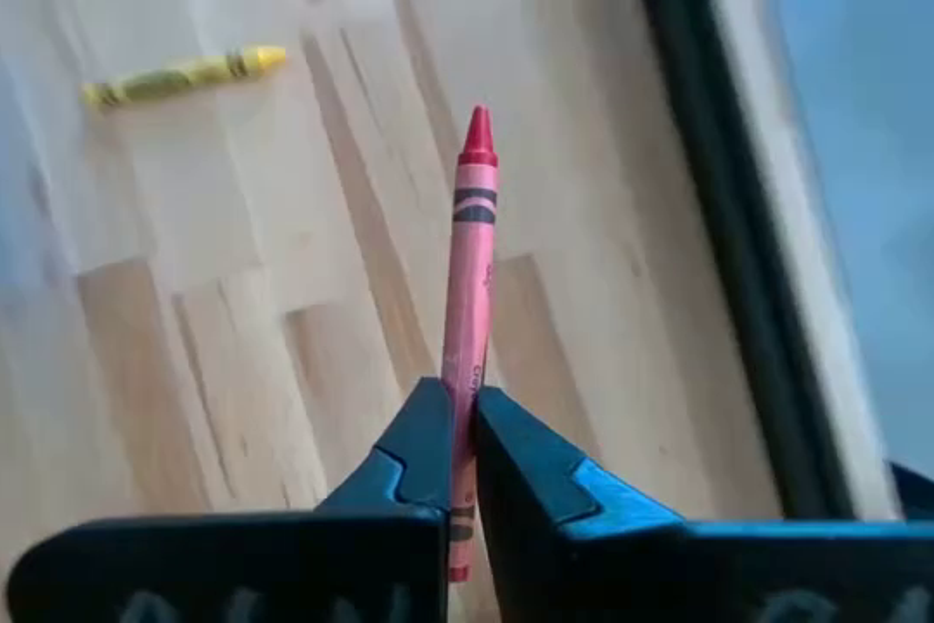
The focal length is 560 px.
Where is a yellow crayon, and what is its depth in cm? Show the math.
Pixel: (243, 66)
Opposite edges: (86, 100), (284, 55)
Apparent size = √((284 − 86)² + (100 − 55)²) = 203 px
Physical size ≈ 9.5 cm
Depth = focal length × physical size / apparent size = 560 × 9.5 / 203 = 26.2 cm
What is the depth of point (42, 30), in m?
0.256
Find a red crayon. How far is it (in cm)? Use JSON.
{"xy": [476, 165], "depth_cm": 10.4}
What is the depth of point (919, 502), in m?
0.242
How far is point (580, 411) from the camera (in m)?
0.242
